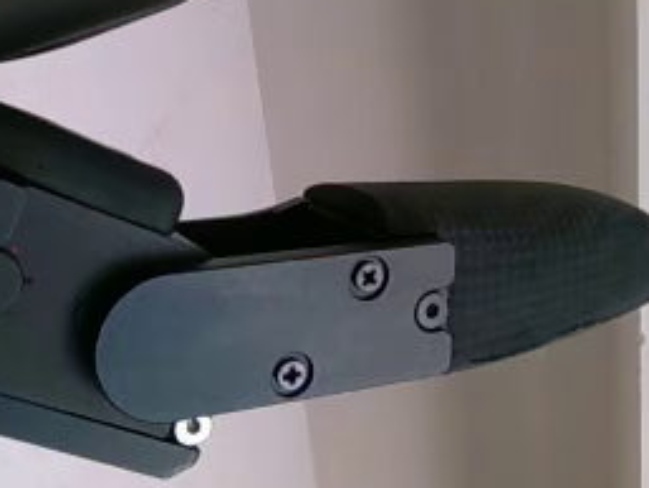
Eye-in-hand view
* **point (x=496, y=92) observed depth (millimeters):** 617
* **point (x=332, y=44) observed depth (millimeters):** 632
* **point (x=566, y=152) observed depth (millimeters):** 622
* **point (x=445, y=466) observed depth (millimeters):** 721
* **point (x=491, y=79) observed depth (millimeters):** 616
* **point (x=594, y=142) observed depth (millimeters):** 615
